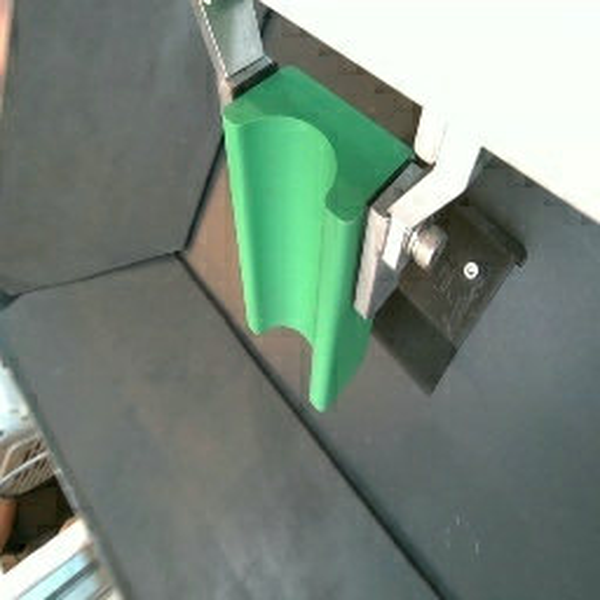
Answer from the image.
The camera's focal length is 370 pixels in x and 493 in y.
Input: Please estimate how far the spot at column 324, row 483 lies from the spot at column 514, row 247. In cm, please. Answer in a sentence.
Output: As the crow flies, the spot at column 324, row 483 to the spot at column 514, row 247 is 23.6 cm.
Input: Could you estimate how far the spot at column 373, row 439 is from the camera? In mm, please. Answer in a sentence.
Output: From the viewpoint of this photo, the spot at column 373, row 439 is 355 mm away.
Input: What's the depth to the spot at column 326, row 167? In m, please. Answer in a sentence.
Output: The spot at column 326, row 167 appears at a camera distance of 0.130 m.
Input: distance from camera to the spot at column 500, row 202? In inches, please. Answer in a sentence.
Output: In camera coordinates, the spot at column 500, row 202 has a depth of 11.0 in.
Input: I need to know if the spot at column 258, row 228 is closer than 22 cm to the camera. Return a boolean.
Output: true
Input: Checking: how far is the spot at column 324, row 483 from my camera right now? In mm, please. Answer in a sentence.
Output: The distance between the lens and the spot at column 324, row 483 is 364 mm.
